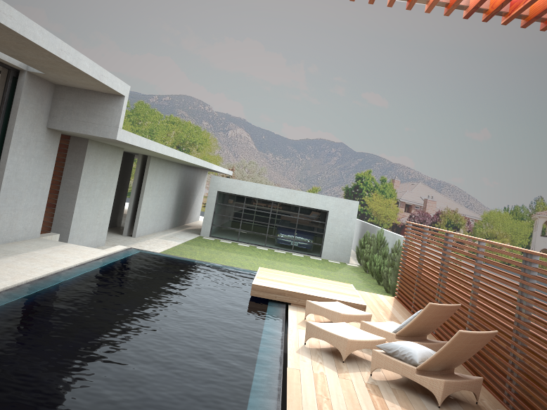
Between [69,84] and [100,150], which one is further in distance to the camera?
[100,150]

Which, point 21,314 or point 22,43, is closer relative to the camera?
point 21,314

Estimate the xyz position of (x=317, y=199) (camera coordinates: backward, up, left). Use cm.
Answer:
(-2827, 27, -198)

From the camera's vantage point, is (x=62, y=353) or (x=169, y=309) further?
(x=169, y=309)

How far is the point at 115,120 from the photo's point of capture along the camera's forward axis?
41.4ft

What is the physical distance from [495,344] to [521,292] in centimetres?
89

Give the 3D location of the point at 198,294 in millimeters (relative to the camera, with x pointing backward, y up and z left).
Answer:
(-10537, -1464, 1245)

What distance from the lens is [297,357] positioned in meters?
7.67

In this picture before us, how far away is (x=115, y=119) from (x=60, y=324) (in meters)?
6.32

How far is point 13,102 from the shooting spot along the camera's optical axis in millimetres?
11335

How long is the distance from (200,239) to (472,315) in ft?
62.1

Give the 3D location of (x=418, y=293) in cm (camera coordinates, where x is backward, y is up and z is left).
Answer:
(-1223, -167, -277)

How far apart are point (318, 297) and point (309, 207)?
17473mm

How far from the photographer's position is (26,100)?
11490mm

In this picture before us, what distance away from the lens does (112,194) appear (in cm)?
1853

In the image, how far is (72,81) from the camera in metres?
11.6

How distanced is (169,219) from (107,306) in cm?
2000

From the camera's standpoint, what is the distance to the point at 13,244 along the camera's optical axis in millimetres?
12037

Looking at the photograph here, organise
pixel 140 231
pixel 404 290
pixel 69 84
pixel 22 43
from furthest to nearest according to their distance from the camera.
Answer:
pixel 140 231 → pixel 404 290 → pixel 69 84 → pixel 22 43

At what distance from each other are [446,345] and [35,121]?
898 centimetres

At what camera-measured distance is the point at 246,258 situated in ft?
74.3

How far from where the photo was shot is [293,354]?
7767 mm

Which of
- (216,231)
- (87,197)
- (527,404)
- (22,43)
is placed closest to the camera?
(527,404)
